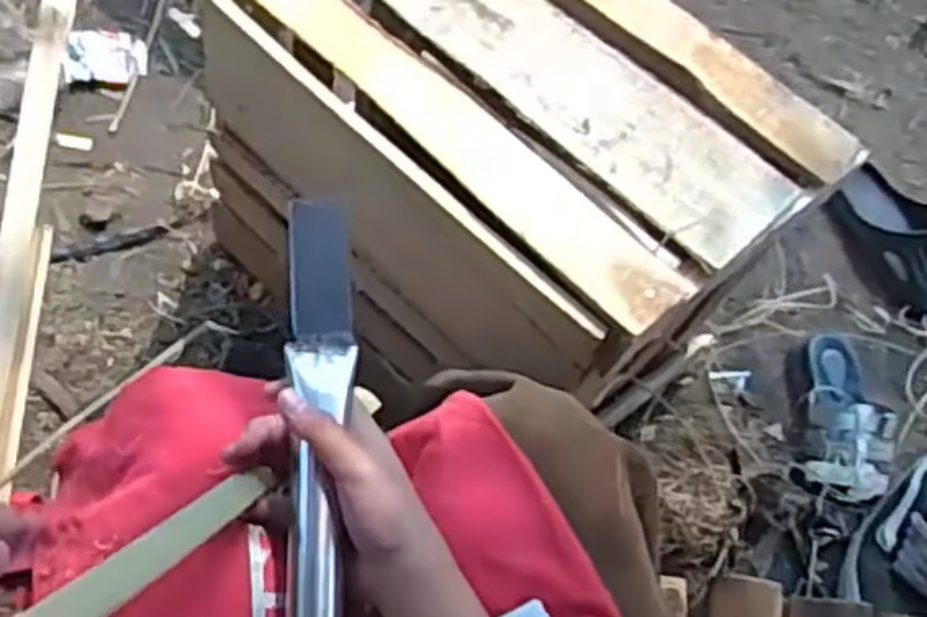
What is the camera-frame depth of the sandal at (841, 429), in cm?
123.1
